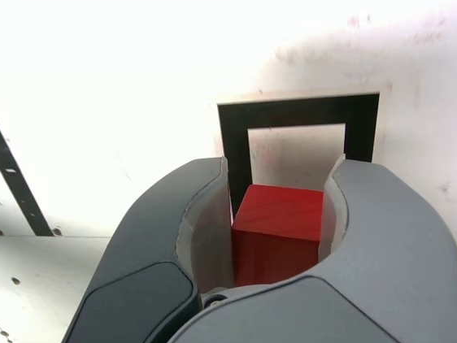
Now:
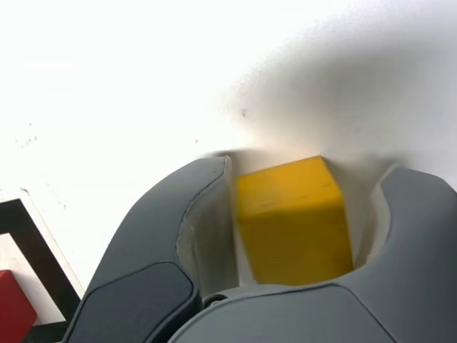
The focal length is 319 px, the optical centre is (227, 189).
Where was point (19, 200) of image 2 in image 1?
[378, 94]
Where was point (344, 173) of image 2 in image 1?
out of view
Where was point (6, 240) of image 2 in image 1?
[338, 130]
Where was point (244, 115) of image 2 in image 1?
out of view
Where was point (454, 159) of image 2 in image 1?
out of view
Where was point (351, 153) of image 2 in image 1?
out of view
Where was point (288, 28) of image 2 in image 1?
out of view
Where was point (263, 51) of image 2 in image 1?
out of view
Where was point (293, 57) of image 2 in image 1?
out of view
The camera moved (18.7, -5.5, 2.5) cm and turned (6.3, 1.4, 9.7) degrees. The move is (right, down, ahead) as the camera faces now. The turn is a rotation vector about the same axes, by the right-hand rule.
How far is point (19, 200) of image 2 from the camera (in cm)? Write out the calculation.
In image 1: (378, 94)
Lens distortion: small
With the camera's turn undone = (378, 94) rotated by (-6.3, -1.4, -9.7) degrees = (350, 110)
Disparity in x = 350 − 19 = 331 px
Pixels from centre = 350 − 227 = 123 px
Depth = (focal length × move right − pixels from centre × move ahead) / disparity = (319 × 18.7 − 123 × 2.5) / 331 = (5965.3 − 307.5) / 331 = 5657.8 / 331 = 17.1 cm
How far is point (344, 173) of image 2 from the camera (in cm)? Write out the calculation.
In image 1: out of view, so can't triangulate
Estimated depth ≈ 15.2 cm
